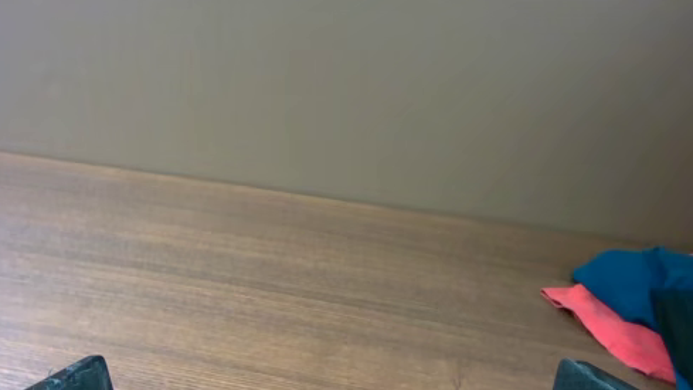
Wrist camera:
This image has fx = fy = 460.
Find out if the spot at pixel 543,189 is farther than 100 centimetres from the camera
no
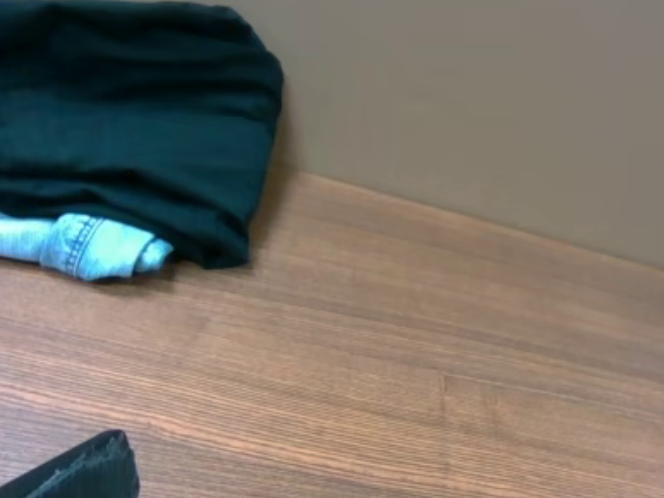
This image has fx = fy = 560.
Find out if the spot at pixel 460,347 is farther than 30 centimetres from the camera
yes
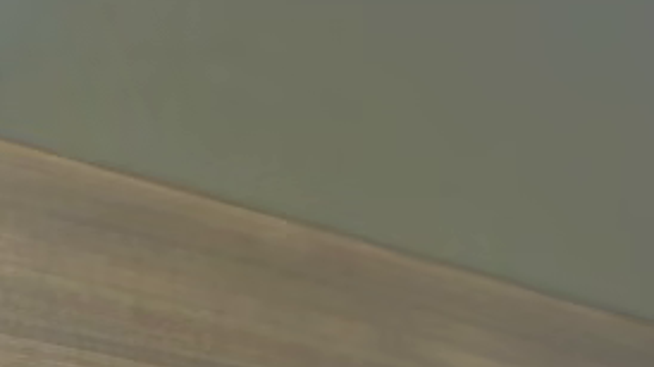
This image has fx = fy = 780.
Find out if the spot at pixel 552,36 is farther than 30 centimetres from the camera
yes
